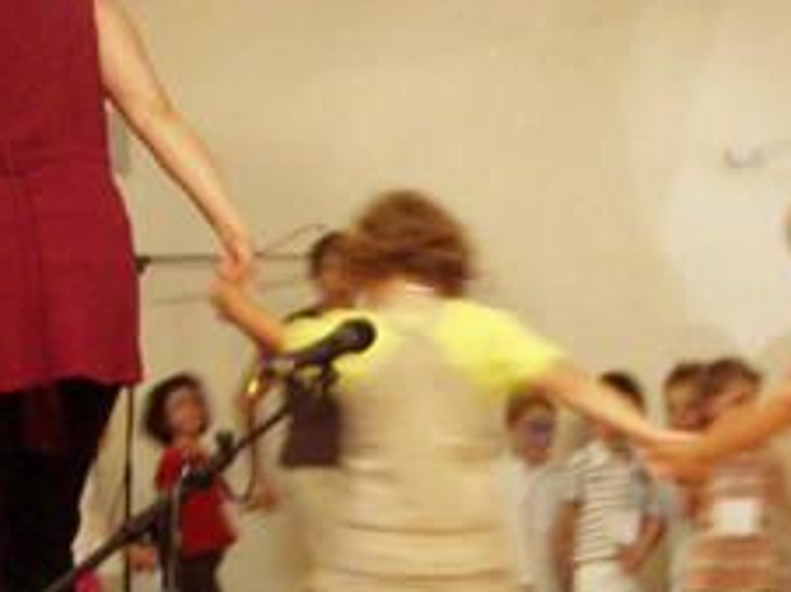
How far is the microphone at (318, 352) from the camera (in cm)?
282.2
